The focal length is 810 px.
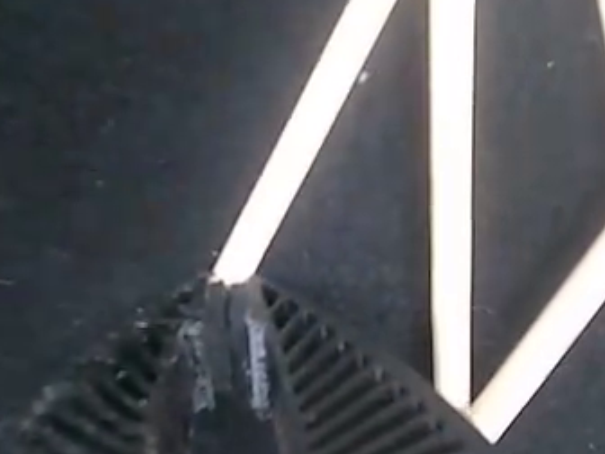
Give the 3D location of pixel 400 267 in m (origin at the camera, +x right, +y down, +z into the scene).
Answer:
(0.016, 0.007, 0.136)

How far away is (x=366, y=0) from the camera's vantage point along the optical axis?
0.388ft

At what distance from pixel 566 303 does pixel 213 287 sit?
0.197ft

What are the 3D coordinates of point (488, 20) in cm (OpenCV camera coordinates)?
(2.8, -3.1, 12.0)

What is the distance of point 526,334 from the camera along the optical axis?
5.59 inches

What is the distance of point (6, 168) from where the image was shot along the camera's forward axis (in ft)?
0.414

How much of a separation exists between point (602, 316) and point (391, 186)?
45 mm

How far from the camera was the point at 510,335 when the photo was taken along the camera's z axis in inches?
5.59

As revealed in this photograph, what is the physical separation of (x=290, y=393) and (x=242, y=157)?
39 mm

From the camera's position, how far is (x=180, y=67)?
12.1cm

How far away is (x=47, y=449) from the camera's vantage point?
0.094m

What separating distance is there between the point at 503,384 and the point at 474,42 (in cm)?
6.2

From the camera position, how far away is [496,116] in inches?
4.98

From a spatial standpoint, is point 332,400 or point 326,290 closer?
point 332,400

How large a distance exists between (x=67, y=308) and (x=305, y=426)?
0.177 ft

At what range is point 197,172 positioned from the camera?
0.421 feet

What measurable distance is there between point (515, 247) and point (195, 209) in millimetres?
53

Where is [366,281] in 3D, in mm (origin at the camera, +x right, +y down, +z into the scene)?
(11, 9, 137)

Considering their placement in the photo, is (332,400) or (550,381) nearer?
(332,400)

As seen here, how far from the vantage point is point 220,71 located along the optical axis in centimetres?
12.2

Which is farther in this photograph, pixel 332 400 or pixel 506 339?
pixel 506 339
